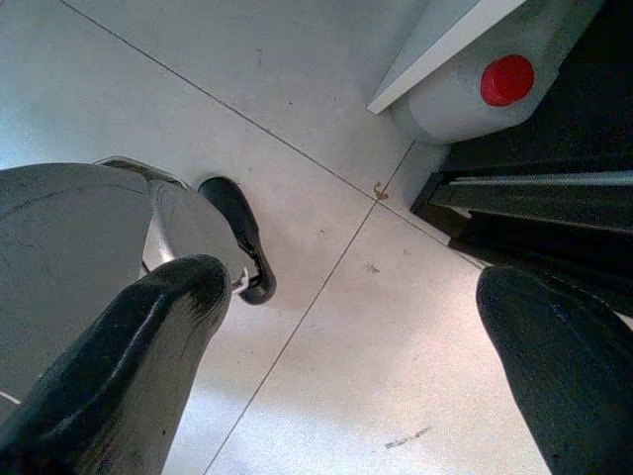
> Depth estimate for point x=267, y=169, please.
(A) 173 cm
(B) 102 cm
(C) 35 cm
(D) 60 cm
(D) 60 cm
> Is the red cap located at x=506, y=81 more than 50 cm from where the picture was taken?
(A) Yes
(B) No
(B) No
> How far back from the lens is point x=210, y=420?
(A) 20 cm
(B) 63 cm
(C) 111 cm
(D) 36 cm
(B) 63 cm
> Is point x=209, y=161 nearer to the camera than point x=606, y=334, or the other way round?
(A) point x=209, y=161
(B) point x=606, y=334
(B) point x=606, y=334
> What is the true 3D distance from point x=96, y=123 to the red cap located at x=506, y=81?
(A) 86 cm
(B) 53 cm
(B) 53 cm
> What's the z-distance of point x=348, y=315 from the camera?
(A) 43 cm
(B) 96 cm
(C) 64 cm
(D) 29 cm
(C) 64 cm
> How far off is point x=606, y=334 from point x=348, y=315?
(A) 27 cm
(B) 129 cm
(C) 59 cm
(D) 282 cm
(C) 59 cm
